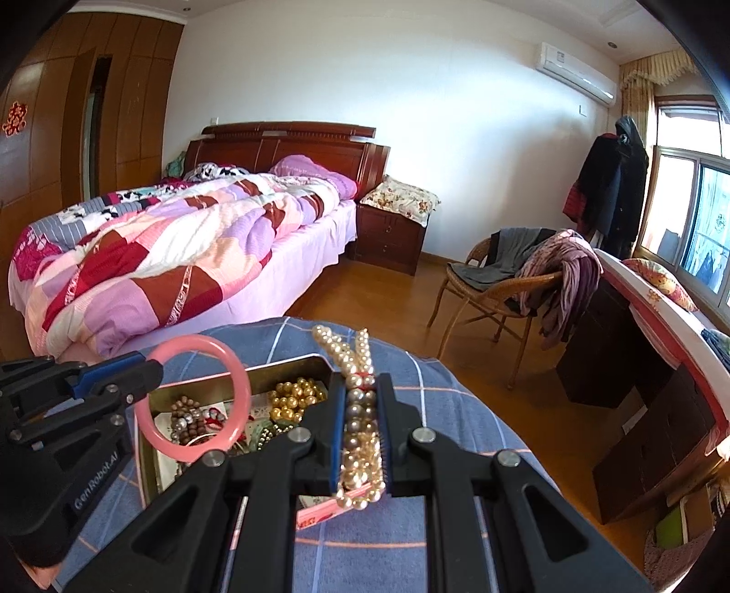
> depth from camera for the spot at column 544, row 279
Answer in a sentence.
The distance from the camera to the spot at column 544, row 279 is 2.7 ft.
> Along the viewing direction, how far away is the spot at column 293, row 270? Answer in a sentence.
The distance from the camera to the spot at column 293, row 270 is 3.9 ft.
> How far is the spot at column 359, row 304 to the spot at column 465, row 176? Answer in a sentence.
The vector from the spot at column 359, row 304 to the spot at column 465, row 176 has a length of 4.7 ft.
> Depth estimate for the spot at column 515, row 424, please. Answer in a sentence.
Seen from the camera, the spot at column 515, row 424 lies at a depth of 3.4 ft.
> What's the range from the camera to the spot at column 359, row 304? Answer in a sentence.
In camera coordinates, the spot at column 359, row 304 has a depth of 5.5 ft.
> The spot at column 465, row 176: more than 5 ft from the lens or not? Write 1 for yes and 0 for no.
1
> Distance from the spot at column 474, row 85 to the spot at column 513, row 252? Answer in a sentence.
The segment joining the spot at column 513, row 252 and the spot at column 474, row 85 has a length of 5.4 ft.
